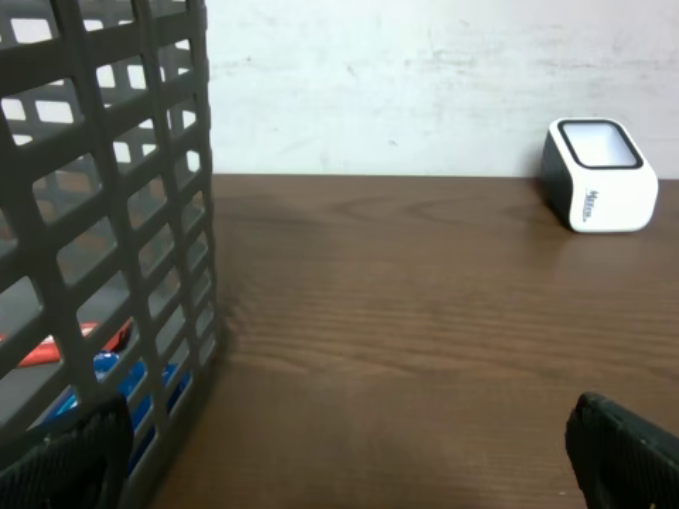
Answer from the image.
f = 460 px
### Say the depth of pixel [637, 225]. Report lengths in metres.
0.477 metres

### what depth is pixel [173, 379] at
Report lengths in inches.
9.9 inches

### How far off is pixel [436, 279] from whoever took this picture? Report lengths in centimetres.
41.6 centimetres

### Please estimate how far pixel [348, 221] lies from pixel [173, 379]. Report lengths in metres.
0.297 metres

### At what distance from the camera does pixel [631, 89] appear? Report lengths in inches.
21.3 inches

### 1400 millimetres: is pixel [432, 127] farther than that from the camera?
No

